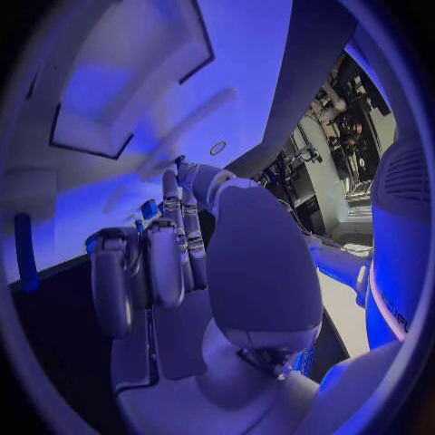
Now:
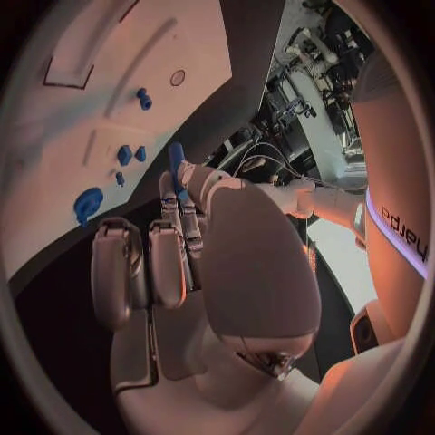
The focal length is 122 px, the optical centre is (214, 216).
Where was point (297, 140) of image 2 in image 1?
[303, 186]
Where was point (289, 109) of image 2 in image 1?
[298, 156]
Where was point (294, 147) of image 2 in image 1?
[300, 193]
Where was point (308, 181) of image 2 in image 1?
[315, 238]
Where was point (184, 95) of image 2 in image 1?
[216, 160]
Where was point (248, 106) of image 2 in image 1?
[265, 160]
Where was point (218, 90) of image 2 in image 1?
[246, 153]
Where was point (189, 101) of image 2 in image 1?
[219, 164]
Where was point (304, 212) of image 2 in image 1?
hidden
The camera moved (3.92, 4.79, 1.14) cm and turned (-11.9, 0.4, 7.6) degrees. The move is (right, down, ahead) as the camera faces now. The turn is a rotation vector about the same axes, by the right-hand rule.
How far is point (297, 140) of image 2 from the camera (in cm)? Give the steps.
In image 1: (303, 186)
Lens distortion: too large to triangulate
Depth ≈ 116.7 cm
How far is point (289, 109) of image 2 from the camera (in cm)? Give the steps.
In image 1: (298, 156)
Lens distortion: too large to triangulate
Depth ≈ 102.1 cm
